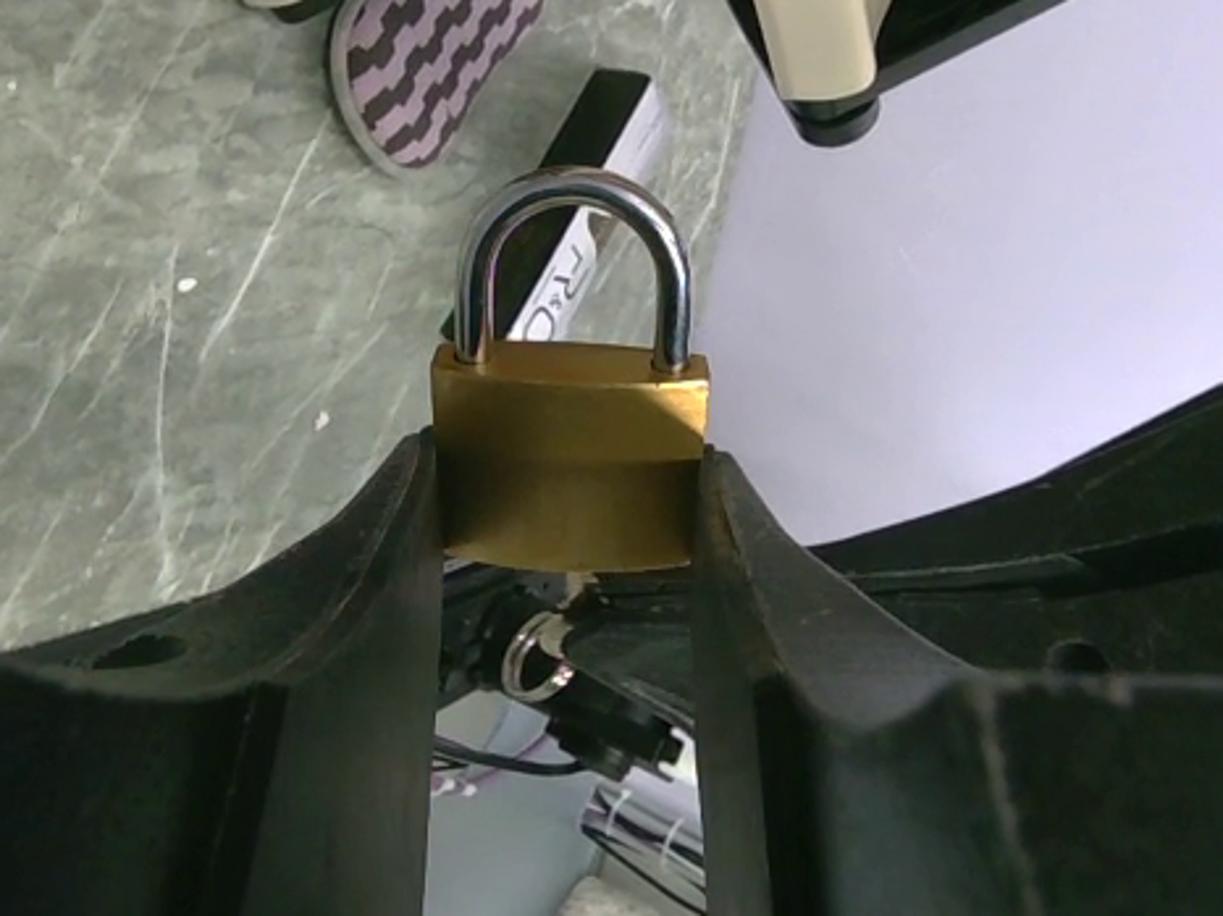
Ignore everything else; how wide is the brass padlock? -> 3.6 cm
